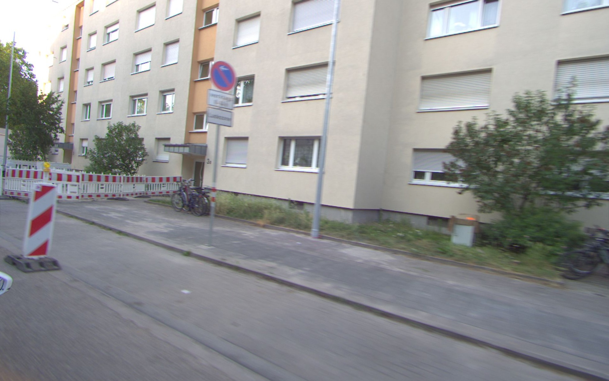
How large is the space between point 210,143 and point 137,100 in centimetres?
893

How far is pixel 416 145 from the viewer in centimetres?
1242

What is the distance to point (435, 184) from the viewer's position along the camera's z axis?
479 inches

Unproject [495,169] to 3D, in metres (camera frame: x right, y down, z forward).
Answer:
(5.51, -0.83, 9.11)

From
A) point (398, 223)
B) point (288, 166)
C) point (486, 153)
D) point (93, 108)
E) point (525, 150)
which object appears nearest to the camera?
point (486, 153)

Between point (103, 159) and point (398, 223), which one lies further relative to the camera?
point (103, 159)

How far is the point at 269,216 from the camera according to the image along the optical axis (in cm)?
1053

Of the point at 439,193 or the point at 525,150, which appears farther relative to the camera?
the point at 439,193

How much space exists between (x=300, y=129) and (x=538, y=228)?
843 centimetres

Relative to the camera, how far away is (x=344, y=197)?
11.4 m

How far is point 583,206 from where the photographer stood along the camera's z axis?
8376 millimetres

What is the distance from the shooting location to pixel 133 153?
17.6m

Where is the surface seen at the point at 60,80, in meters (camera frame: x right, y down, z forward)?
(-23.23, -10.76, 29.65)

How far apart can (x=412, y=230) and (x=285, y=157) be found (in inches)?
242

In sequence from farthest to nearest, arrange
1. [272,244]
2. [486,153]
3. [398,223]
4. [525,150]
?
1. [398,223]
2. [525,150]
3. [486,153]
4. [272,244]

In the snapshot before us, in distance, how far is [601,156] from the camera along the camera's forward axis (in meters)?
8.36

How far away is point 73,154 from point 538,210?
32.0 m

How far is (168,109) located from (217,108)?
14.9 m

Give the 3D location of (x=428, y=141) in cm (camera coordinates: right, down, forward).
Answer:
(475, -214, 1217)

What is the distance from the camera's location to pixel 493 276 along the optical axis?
21.3 feet

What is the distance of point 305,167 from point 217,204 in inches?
155

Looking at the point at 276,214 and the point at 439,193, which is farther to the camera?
the point at 439,193

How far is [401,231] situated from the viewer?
32.3 ft
